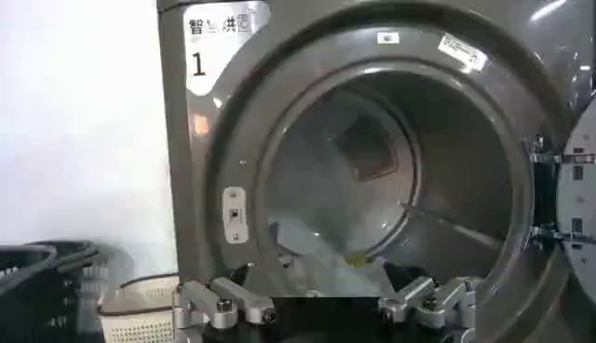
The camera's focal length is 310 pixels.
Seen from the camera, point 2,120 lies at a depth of 0.362 m.
